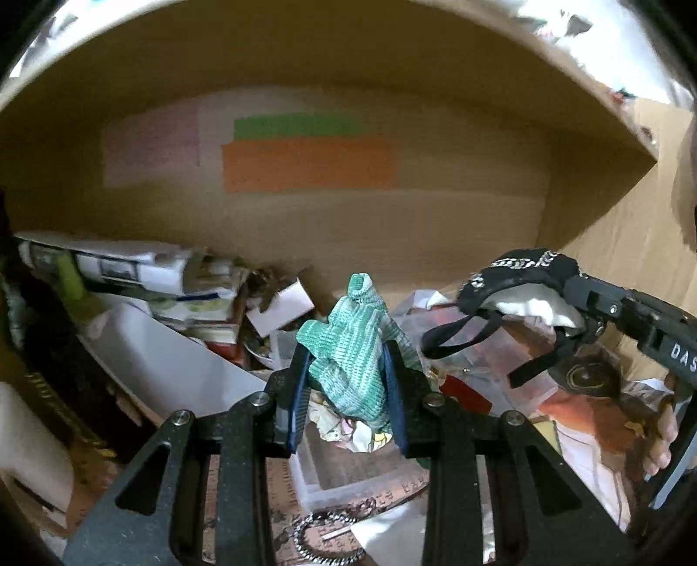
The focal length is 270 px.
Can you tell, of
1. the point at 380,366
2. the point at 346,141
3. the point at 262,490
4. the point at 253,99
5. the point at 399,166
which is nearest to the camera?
the point at 262,490

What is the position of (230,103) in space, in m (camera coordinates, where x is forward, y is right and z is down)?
(0.228, -0.131, -0.198)

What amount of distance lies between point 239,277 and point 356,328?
0.202 m

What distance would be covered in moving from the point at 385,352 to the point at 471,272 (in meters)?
0.370

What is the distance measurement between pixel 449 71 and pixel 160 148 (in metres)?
0.325

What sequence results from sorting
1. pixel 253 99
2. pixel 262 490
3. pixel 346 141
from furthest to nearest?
pixel 346 141 > pixel 253 99 > pixel 262 490

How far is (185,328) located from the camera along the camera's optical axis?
0.706ft

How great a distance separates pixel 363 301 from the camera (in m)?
0.131

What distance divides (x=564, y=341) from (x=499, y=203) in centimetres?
30.4

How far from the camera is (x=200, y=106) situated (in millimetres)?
220

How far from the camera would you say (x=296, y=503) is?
0.553 ft

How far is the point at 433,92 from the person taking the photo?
253 millimetres

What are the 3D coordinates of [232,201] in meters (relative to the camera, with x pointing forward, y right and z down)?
(0.286, -0.136, -0.095)

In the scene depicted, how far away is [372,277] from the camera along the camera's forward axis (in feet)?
1.255

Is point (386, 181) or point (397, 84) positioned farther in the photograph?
point (386, 181)

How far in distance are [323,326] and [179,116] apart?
0.296 m

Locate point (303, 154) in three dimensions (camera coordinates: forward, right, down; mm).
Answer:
(280, -51, -146)

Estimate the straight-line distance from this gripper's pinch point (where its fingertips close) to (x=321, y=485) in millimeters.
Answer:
157

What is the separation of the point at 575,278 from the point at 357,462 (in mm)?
231

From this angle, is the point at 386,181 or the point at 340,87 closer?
the point at 340,87

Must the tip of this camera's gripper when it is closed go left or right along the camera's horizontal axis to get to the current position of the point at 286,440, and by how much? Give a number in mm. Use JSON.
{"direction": "left", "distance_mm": 17}

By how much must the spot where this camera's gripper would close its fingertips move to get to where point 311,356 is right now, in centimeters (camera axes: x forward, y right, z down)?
(-2.3, -1.5, -0.4)

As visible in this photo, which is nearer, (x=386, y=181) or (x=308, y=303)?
(x=308, y=303)

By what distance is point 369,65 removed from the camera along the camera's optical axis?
0.628ft

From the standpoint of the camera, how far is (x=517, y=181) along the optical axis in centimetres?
35.1

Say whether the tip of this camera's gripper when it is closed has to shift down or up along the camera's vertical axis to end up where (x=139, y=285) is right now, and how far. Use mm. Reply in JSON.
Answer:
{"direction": "up", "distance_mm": 31}

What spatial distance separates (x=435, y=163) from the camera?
1.038ft
